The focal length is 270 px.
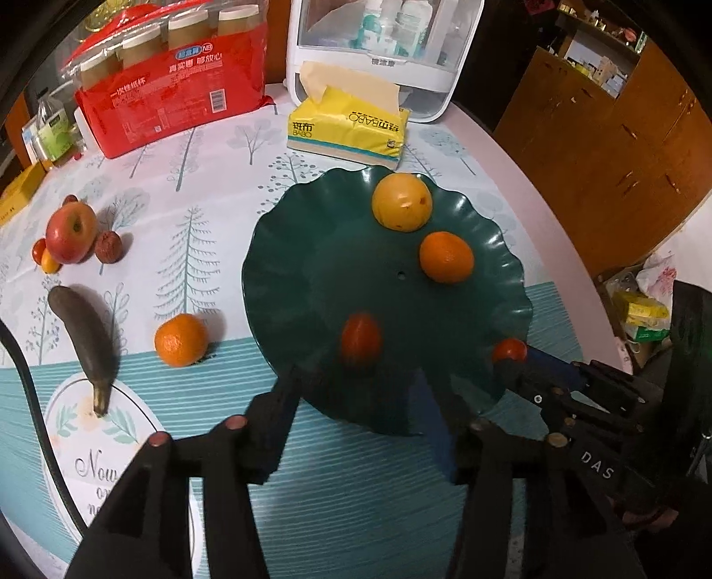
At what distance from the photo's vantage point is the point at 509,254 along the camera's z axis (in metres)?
0.235

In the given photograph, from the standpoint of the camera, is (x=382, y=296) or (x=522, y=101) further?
(x=522, y=101)

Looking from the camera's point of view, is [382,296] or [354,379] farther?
[382,296]

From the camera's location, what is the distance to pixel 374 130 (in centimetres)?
25.5

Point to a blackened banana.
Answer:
(87, 339)

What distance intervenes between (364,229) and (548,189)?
177.3 cm

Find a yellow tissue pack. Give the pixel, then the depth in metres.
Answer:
(347, 127), 0.256 metres

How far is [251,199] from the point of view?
24.9 centimetres

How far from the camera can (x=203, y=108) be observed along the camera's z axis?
0.280 metres

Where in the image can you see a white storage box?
(378, 54)

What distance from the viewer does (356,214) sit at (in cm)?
24.8

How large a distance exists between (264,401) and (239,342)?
11.1 centimetres

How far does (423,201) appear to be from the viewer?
0.712ft

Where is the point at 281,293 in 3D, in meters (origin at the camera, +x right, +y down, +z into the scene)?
(-0.053, -0.006, 0.194)

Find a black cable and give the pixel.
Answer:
(27, 379)

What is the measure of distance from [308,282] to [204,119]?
0.337 m

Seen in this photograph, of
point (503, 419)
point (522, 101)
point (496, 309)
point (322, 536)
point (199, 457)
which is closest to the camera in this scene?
point (199, 457)

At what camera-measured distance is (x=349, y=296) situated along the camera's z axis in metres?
0.210

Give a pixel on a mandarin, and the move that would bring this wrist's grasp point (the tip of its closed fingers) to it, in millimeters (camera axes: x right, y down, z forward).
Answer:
(181, 340), offset (-110, -11, 18)

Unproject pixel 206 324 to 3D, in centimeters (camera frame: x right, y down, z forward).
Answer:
(-11.4, 1.8, 18.9)

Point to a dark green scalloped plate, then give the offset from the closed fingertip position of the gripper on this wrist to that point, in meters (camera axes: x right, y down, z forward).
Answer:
(312, 250), offset (-0.035, -0.078, 0.093)

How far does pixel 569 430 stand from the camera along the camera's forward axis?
3.32 inches

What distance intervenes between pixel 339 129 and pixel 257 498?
13.66 inches
